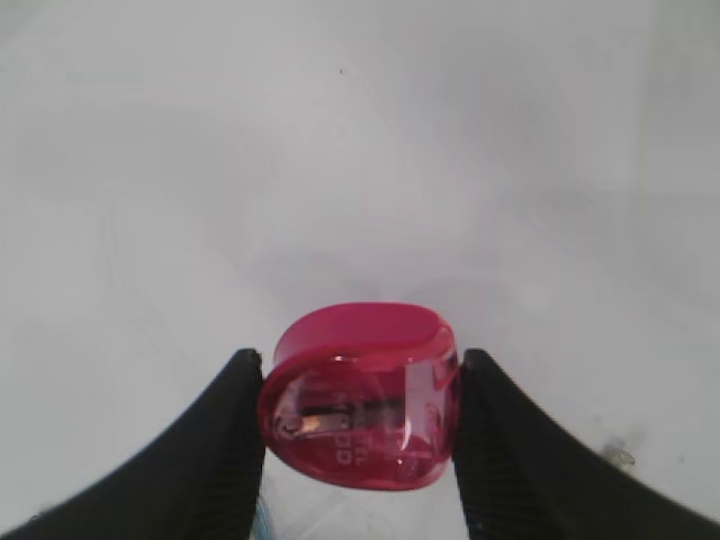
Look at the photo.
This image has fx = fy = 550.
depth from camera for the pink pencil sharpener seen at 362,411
Approximately 4.1 inches.
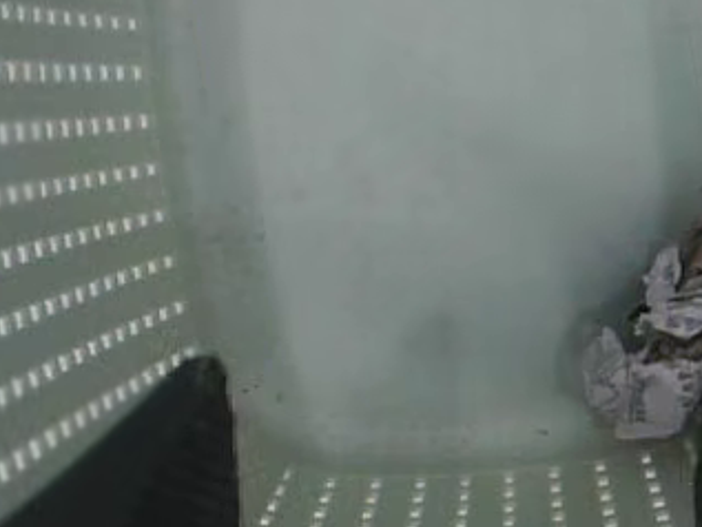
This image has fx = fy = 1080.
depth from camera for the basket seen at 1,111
Approximately 7.8 inches.
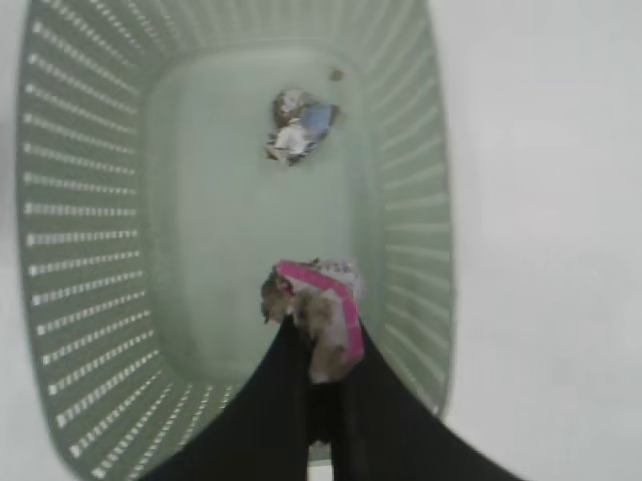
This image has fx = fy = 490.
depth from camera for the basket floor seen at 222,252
Approximately 10.5 inches.
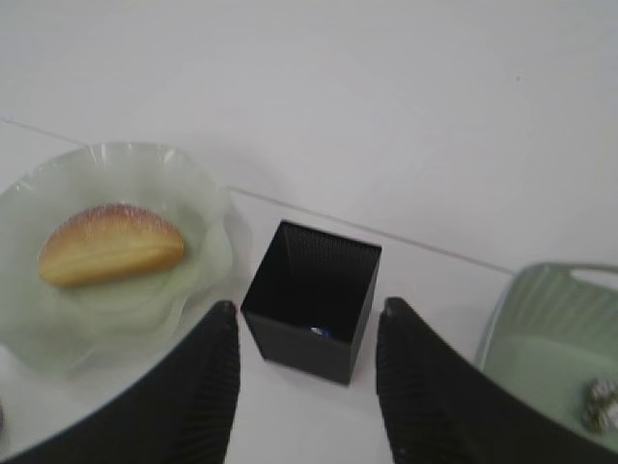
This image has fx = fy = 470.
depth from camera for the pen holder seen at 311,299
Approximately 15.5 inches.
